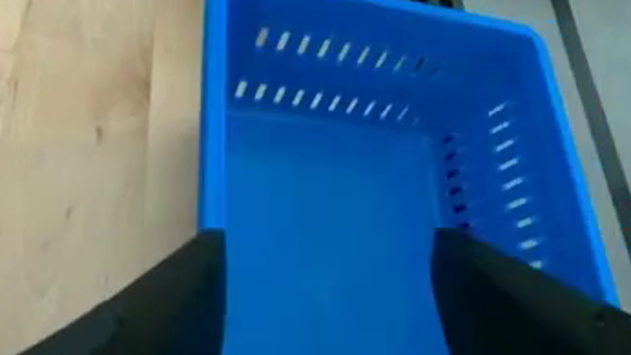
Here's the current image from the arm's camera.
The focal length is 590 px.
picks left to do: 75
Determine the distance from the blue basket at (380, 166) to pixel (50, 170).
11.8 centimetres.
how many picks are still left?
75 picks
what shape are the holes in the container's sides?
They're short, narrow elongated slots.
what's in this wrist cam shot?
An empty blue plastic basket with slotted sides next to a light wood surface, with two dark gripper fingers at the bottom of the frame.
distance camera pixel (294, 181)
21.2 centimetres.
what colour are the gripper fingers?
black or very dark grey
